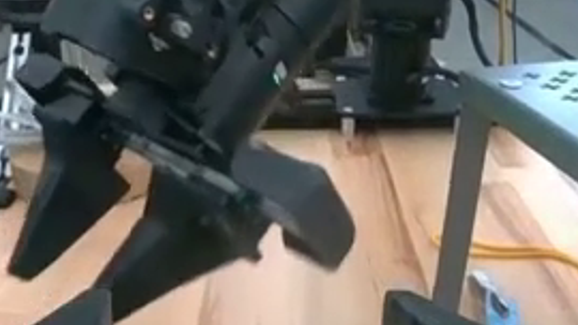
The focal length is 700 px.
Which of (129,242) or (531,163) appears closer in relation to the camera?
(129,242)

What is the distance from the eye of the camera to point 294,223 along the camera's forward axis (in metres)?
0.242

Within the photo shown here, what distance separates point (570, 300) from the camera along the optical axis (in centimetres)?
43.4

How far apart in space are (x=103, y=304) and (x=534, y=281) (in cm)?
40.3

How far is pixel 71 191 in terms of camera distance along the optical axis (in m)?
0.311

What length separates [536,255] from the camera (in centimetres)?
48.3

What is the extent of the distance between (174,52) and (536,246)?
0.330 metres

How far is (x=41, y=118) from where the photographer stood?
0.312 meters

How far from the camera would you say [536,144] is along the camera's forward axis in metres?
0.273

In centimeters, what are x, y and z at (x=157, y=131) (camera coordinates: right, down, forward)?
(-5.2, -1.2, 26.9)

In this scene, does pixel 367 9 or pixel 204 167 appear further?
pixel 367 9

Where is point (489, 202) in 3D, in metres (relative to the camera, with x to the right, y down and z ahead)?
(0.151, 0.031, 0.558)

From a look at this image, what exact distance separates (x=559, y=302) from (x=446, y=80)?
355 millimetres

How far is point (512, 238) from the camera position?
1.662 ft

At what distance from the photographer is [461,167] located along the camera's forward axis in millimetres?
380

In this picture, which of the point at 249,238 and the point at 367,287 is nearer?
the point at 249,238

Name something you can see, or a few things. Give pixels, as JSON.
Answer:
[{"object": "yellow-orange band", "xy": [559, 255]}]

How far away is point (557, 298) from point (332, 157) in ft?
0.845
